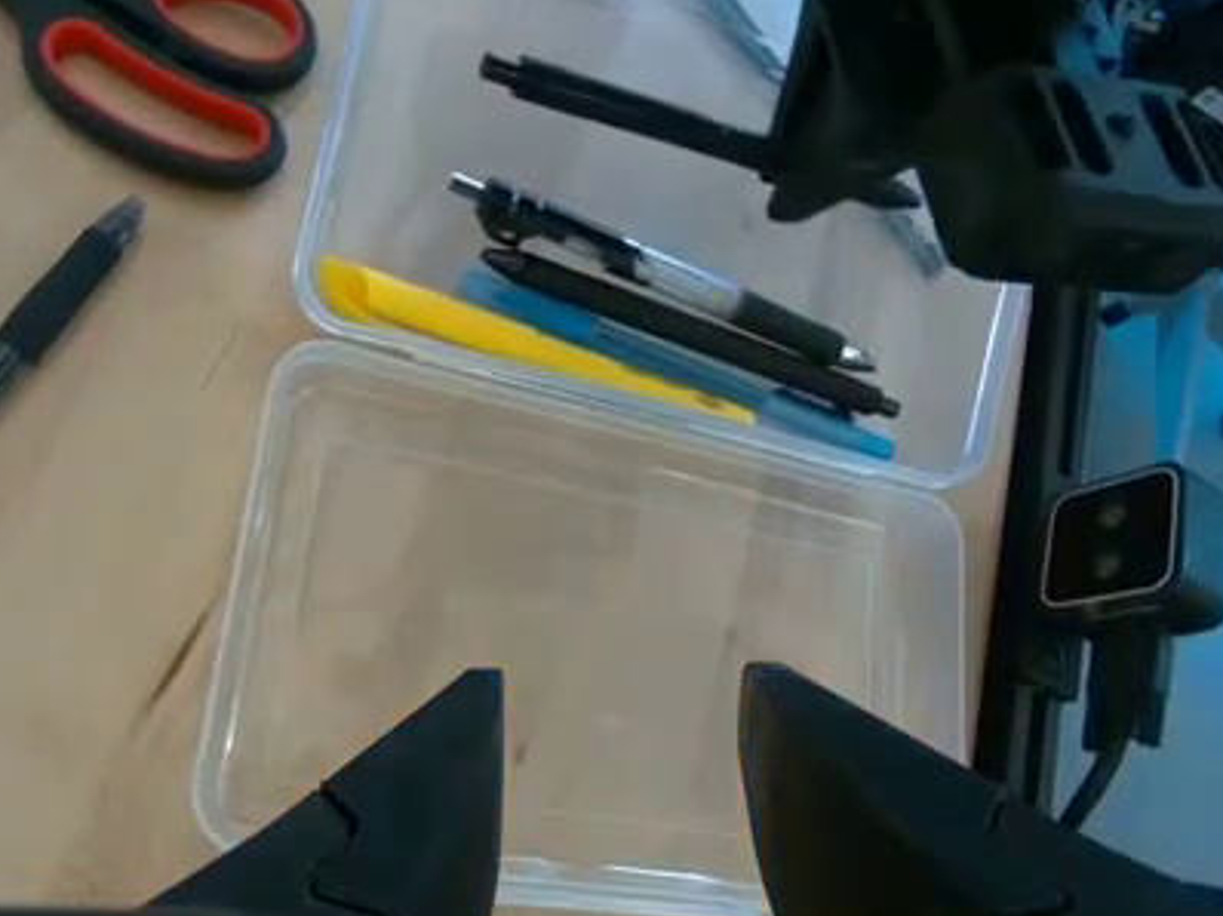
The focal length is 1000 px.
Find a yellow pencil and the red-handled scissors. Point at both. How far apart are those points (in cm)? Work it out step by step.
Yellow pencil: pixel (379, 299), depth ~ 28.3 cm
Red-handled scissors: pixel (93, 16), depth ~ 27.2 cm
Gap in the image plane ~ 10.9 cm
Depth gap = 28.3 - 27.2 = 1.1 cm
Total distance = sqrt(gap in the image plane**2 + depth gap**2) = sqrt(10.9**2 + 1.1**2) = 11.0 cm
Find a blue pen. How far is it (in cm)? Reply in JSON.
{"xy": [782, 413], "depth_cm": 32.1}
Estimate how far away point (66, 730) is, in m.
0.227
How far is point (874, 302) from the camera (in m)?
0.362
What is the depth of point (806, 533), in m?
0.320
